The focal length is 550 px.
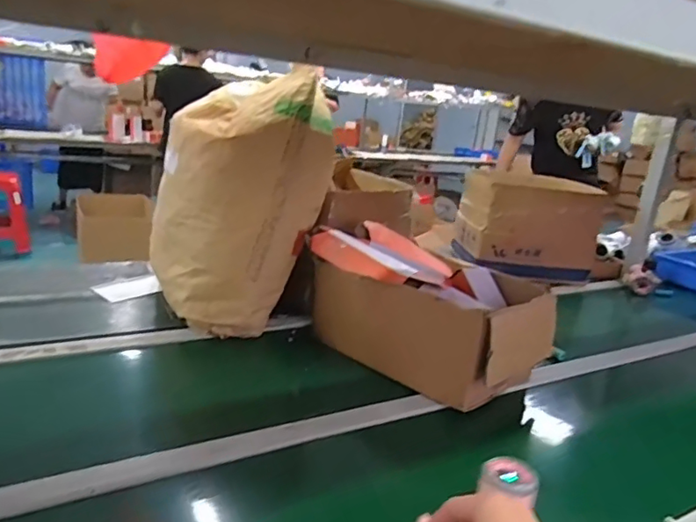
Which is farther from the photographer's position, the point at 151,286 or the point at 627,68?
the point at 627,68

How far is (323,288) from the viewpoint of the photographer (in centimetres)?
97.4

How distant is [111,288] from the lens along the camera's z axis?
111.6cm

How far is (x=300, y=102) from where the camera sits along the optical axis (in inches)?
36.81

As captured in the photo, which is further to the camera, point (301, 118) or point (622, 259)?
point (622, 259)

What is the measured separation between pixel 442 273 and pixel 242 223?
396 millimetres

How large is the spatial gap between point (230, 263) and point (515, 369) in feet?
1.681

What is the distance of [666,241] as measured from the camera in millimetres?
1852

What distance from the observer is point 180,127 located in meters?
0.959

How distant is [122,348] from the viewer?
886mm

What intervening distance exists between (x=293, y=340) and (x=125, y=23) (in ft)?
1.898

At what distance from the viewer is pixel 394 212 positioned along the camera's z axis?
47.09 inches

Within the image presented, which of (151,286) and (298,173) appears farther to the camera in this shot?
(151,286)

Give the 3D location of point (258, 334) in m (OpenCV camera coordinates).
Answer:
(-0.160, 0.132, 0.979)

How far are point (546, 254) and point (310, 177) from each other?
2.740 ft

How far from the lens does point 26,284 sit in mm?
1105

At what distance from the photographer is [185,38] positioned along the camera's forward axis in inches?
32.11

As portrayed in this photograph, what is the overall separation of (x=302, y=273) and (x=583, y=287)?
2.939 feet

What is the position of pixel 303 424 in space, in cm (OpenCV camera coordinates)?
(-6.1, 22.4, 75.0)

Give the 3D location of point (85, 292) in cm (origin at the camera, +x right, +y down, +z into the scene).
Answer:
(-53.9, 6.4, 111.7)

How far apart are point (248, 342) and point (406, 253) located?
13.60 inches

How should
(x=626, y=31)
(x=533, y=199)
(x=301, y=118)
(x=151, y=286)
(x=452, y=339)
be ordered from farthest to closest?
1. (x=626, y=31)
2. (x=533, y=199)
3. (x=151, y=286)
4. (x=301, y=118)
5. (x=452, y=339)

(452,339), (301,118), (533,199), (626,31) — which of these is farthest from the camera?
(626,31)
